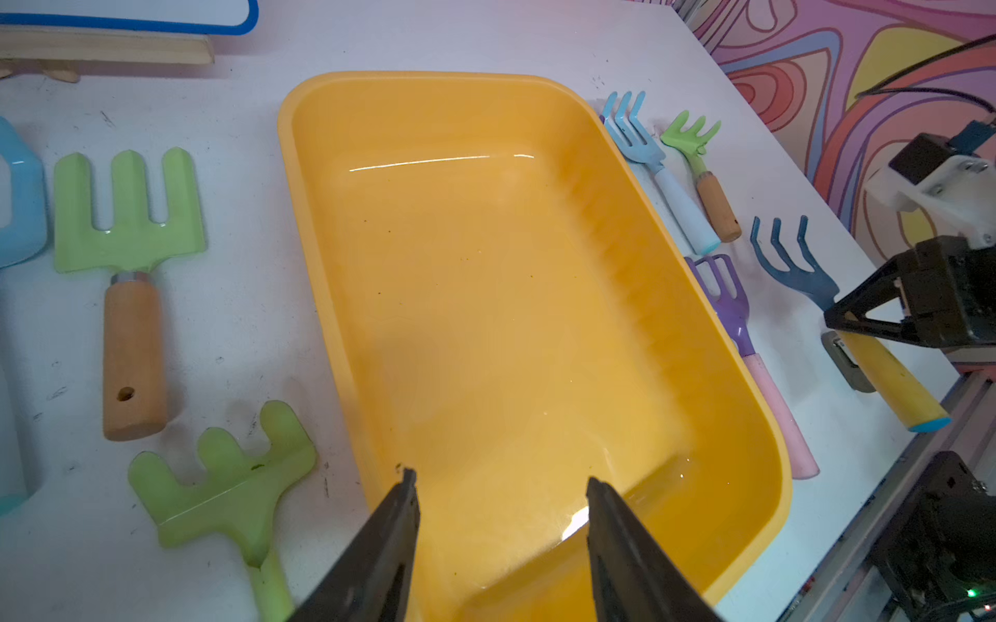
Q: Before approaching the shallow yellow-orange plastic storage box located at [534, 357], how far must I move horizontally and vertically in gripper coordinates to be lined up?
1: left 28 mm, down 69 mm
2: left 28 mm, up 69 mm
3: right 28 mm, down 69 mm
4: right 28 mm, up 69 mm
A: 3
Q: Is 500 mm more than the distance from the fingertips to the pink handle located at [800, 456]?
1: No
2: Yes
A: 2
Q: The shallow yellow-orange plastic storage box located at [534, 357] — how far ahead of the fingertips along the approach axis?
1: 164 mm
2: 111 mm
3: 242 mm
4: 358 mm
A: 1
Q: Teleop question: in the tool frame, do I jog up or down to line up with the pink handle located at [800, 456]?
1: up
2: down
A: 2
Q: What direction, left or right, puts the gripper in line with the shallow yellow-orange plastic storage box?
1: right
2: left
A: 1
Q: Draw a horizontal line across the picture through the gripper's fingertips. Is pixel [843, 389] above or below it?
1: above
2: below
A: 1
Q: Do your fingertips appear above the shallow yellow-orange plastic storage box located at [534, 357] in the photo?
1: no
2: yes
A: 1
